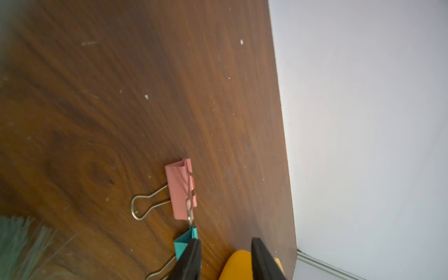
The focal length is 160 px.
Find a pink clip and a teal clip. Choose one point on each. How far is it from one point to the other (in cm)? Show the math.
Pink clip: pixel (178, 170), depth ≈ 14.6 cm
Teal clip: pixel (181, 241), depth ≈ 16.2 cm
Offset in the image plane ≈ 7.0 cm
Depth offset = 16.2 - 14.6 = 1.6 cm
Total distance = √(offset in the image plane² + depth offset²) = √(7.0² + 1.6²) = 7.2 cm
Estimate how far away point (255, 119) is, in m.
0.299
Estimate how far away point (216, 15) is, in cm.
19.1
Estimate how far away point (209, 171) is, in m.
0.199
